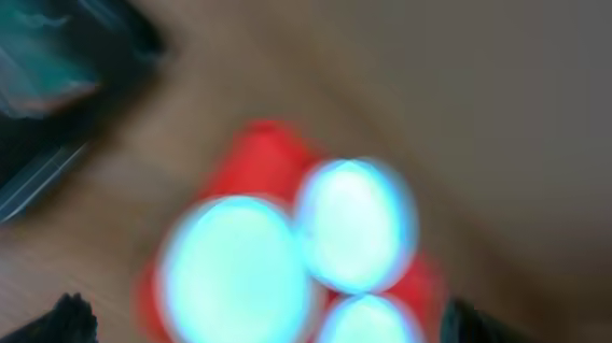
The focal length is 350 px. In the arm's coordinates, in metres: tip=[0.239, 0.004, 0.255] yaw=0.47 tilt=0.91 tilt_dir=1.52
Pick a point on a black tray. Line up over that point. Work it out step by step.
Black tray: pixel (30, 184)
Where the gripper would land: (101, 304)
Gap right in the picture ≈ -0.071 m
Gap up in the picture ≈ 0.095 m
Picture right, in the arm's axes = (cos(yaw), sin(yaw)) = (cos(0.47), sin(0.47)) = (0.892, 0.453)
Picture up, in the arm's axes = (-sin(yaw), cos(yaw)) = (-0.453, 0.892)
Move = gap right · picture right + gap up · picture up = -0.071 · (0.892, 0.453) + 0.095 · (-0.453, 0.892) = (-0.106, 0.053) m
Target = tip + move = (0.239, 0.004) + (-0.106, 0.053) = (0.133, 0.057) m
Distance to move = √((-0.106)² + 0.053²) = 0.119 m
Lined up before moving (within 0.02 m)? 0.119 ≥ 0.02, so no
